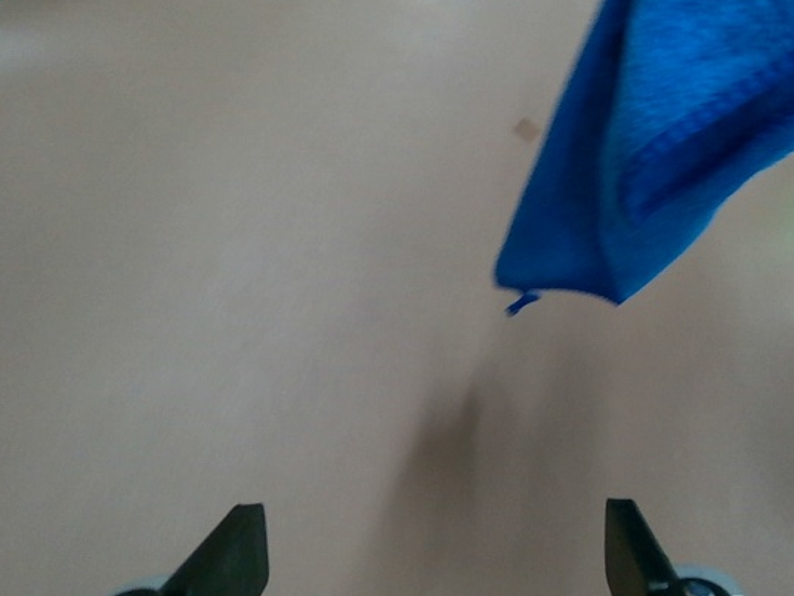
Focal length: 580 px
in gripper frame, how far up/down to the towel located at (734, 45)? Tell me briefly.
Move 13.6cm up.
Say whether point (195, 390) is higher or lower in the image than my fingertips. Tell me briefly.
Point (195, 390) is higher in the image.
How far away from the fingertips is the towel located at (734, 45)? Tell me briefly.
The distance separating the towel from the fingertips is 16.2cm.
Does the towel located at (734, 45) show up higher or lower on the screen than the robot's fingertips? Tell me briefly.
In the image, the towel located at (734, 45) appears higher than the robot's fingertips.
